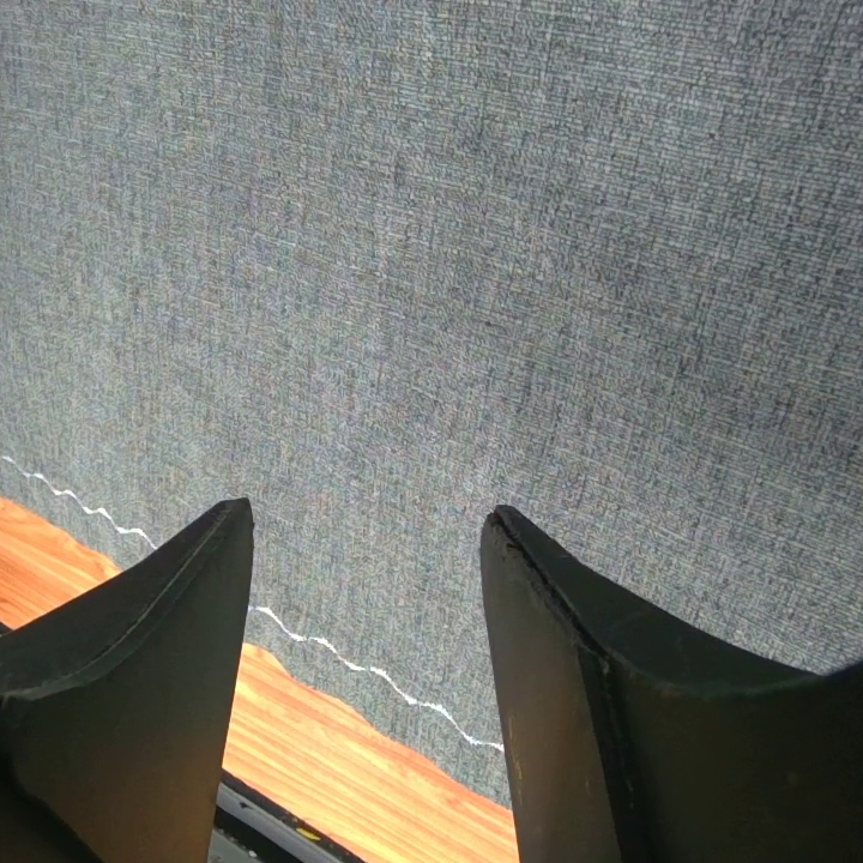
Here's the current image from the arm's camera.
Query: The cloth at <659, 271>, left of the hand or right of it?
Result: right
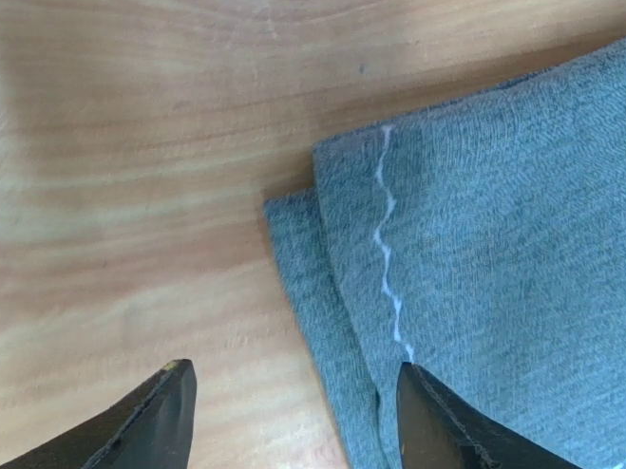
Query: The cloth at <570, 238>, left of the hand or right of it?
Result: right
